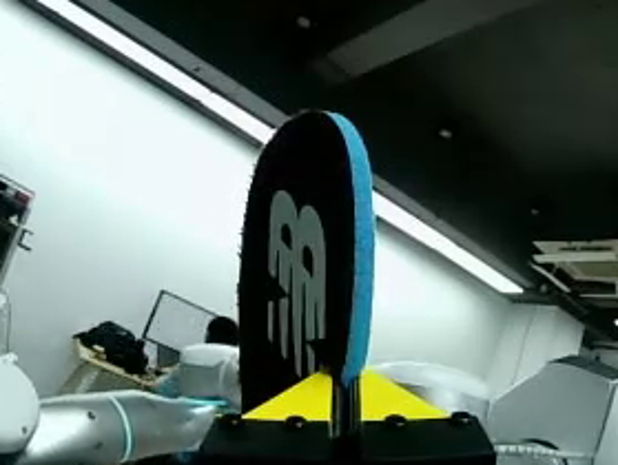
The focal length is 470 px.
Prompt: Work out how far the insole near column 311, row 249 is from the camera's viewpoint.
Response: About 5.5 in.

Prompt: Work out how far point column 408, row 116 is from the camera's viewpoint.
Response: About 144.8 in.

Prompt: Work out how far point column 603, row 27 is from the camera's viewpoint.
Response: About 79.2 in.

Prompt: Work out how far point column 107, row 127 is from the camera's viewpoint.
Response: About 114.7 in.

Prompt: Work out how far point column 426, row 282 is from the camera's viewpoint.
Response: About 170.8 in.

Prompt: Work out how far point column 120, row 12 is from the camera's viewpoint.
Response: About 102.1 in.

